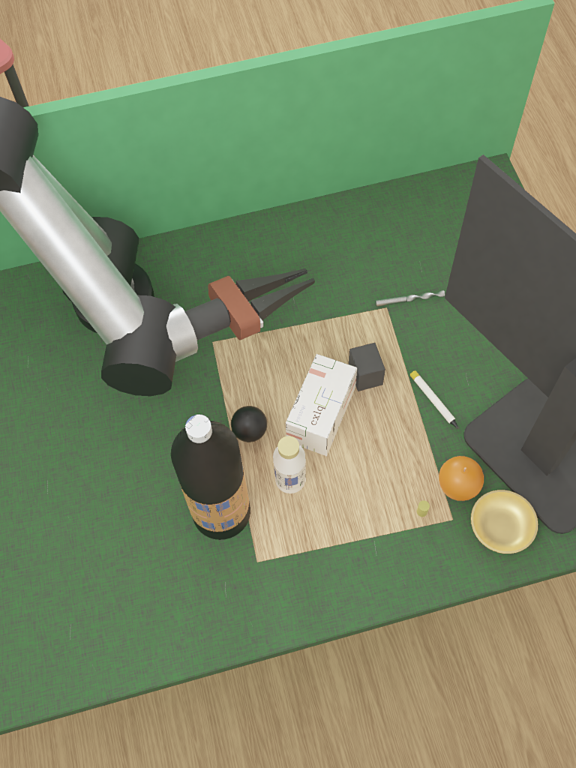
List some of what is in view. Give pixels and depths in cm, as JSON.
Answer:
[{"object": "box", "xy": [321, 404], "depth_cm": 135.4}, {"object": "monitor", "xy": [532, 329], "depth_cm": 119.9}]

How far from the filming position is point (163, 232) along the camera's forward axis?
5.227ft

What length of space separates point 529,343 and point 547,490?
0.254 meters

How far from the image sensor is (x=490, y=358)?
57.57 inches

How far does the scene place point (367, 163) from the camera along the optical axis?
5.175 ft

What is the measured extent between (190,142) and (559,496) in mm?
789

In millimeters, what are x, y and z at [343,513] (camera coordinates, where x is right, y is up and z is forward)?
(84, -194, 1348)

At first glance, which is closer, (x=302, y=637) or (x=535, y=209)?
(x=535, y=209)

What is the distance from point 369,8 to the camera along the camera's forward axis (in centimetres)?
289.5

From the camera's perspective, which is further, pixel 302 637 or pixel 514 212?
pixel 302 637

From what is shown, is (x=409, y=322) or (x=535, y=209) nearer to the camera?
(x=535, y=209)

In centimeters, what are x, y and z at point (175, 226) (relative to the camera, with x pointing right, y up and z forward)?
(-19.8, 27.8, 159.0)

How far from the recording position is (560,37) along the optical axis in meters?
2.815

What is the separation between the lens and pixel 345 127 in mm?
1482

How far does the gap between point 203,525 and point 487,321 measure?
0.500 metres

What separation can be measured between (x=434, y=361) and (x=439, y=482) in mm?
223

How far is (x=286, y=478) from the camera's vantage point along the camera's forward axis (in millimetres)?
1311

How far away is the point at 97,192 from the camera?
57.49 inches
